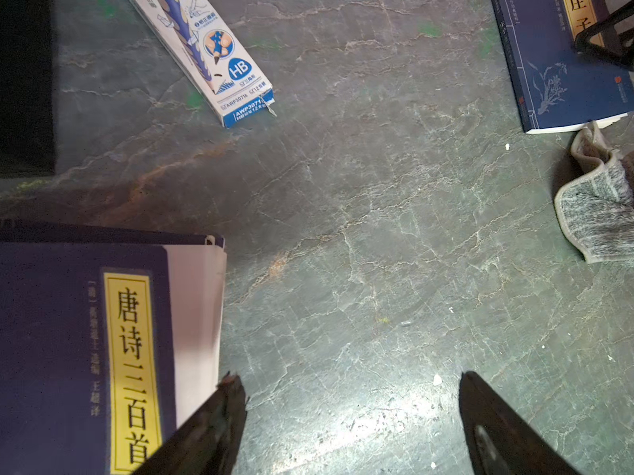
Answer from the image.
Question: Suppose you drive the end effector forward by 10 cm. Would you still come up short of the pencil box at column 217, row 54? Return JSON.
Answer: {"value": true}

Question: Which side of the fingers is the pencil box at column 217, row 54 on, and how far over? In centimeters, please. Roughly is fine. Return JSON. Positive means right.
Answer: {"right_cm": -11}

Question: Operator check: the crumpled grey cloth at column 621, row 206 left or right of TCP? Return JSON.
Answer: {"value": "right"}

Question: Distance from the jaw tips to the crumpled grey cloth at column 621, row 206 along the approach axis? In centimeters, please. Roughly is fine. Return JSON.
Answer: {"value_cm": 20}

